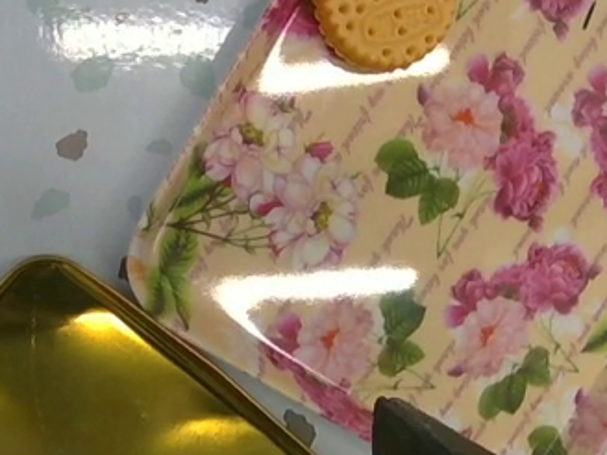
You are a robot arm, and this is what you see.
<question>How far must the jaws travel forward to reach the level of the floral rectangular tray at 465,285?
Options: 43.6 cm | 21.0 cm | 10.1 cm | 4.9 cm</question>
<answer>10.1 cm</answer>
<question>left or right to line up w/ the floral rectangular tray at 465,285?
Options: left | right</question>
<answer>right</answer>
